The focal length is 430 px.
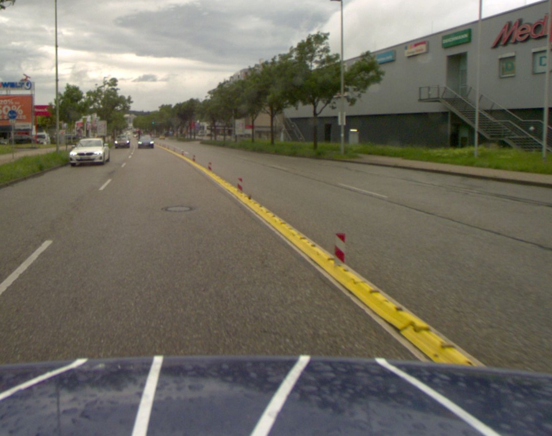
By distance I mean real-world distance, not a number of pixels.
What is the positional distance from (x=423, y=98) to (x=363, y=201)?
3173cm

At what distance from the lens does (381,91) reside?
50.2m

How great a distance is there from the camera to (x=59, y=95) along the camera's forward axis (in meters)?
23.7

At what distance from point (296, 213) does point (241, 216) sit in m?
1.29

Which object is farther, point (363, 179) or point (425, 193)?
point (363, 179)

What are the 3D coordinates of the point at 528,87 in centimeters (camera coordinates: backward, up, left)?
(-3396, 918, -1645)

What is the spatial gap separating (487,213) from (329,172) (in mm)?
9137

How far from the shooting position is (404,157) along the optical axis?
29.3m

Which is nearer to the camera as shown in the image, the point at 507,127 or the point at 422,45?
the point at 507,127

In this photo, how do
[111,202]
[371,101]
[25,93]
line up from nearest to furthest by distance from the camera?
[111,202]
[25,93]
[371,101]

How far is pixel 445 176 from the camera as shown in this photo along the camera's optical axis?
64.5 feet

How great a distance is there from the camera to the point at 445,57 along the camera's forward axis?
133ft

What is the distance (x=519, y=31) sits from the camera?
110 feet

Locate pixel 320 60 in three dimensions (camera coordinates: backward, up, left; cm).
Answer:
(-3251, 1163, -315)

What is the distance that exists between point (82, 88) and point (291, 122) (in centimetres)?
4966

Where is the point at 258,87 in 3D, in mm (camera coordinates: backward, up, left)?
(-38930, 11744, 1707)

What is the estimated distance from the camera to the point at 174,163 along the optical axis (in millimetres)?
22845

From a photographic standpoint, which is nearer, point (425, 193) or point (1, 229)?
point (1, 229)

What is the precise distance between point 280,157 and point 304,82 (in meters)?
5.64

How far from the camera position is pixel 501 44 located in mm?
35270

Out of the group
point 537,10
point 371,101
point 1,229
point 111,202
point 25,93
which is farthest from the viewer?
point 371,101

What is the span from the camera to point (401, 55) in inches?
1821

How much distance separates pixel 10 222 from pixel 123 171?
11063 millimetres
